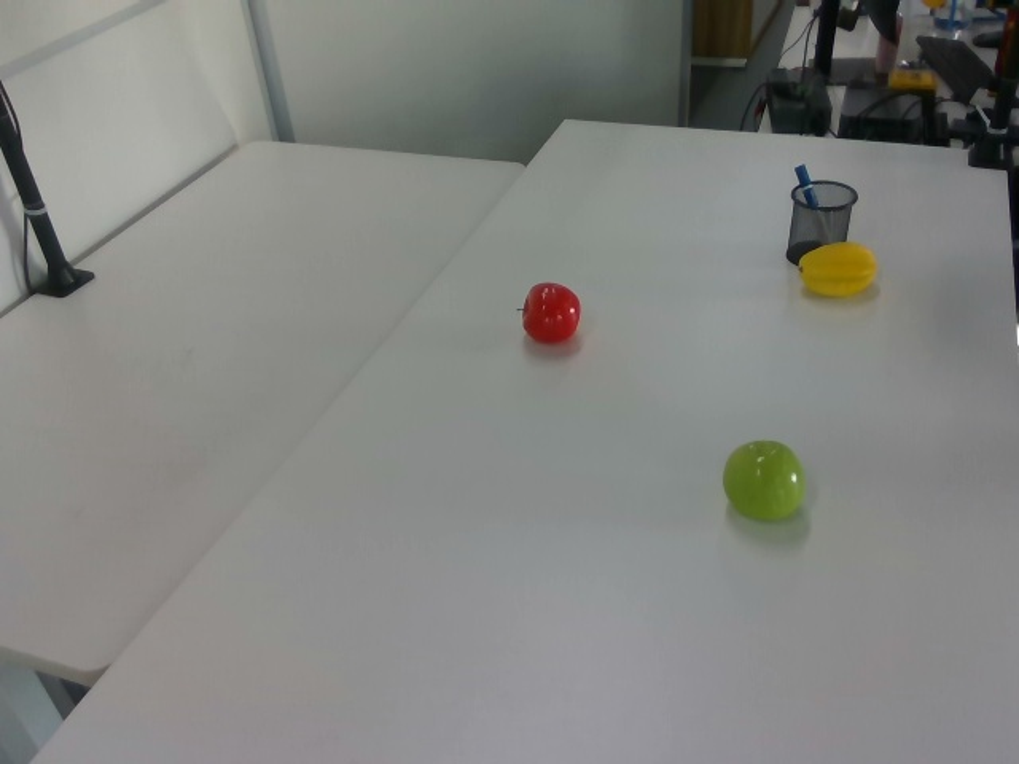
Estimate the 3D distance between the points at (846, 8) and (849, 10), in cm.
0.6
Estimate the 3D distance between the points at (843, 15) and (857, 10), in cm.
1.7
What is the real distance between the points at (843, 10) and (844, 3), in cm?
0.7
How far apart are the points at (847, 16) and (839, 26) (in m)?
0.016
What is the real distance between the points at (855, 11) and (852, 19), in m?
0.010
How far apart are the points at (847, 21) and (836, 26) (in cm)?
2.0
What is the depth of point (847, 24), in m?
1.167
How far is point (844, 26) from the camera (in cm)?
116.7
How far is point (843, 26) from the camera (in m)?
1.169
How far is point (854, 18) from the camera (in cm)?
116.1
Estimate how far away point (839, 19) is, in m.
1.169
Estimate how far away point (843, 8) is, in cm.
116.0
